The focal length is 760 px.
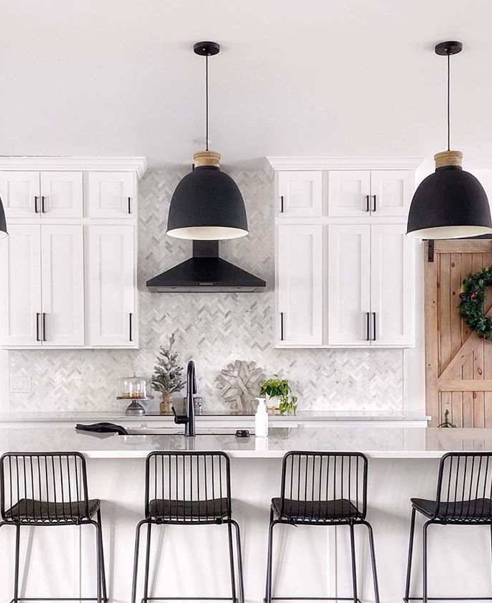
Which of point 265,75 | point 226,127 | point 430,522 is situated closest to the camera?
point 430,522

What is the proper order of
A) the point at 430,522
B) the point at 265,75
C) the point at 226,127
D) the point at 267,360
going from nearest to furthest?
the point at 430,522 → the point at 265,75 → the point at 226,127 → the point at 267,360

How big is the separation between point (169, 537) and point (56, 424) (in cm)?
206

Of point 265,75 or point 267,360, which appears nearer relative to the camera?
point 265,75

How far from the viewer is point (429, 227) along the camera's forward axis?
3.63m

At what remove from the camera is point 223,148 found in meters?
5.52

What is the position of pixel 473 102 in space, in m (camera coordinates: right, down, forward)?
(1.34, -1.18, 4.61)

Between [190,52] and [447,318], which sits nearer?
[190,52]

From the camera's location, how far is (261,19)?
3357mm

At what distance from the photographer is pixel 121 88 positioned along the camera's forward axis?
4237mm

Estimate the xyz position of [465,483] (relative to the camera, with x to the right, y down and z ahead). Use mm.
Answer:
(1117, 926, 3952)

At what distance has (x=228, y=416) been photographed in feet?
18.9

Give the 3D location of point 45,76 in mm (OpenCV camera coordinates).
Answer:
(-1073, -1207, 4006)

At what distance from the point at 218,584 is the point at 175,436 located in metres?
0.76

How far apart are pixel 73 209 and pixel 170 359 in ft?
4.59

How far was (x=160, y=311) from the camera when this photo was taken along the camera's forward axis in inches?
241

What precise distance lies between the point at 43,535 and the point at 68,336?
2264mm

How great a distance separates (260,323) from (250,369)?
15.0 inches

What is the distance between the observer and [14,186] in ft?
18.6

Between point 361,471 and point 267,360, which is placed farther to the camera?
point 267,360

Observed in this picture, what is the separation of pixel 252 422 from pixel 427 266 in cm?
196

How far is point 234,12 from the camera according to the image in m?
3.28

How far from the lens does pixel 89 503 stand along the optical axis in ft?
11.2
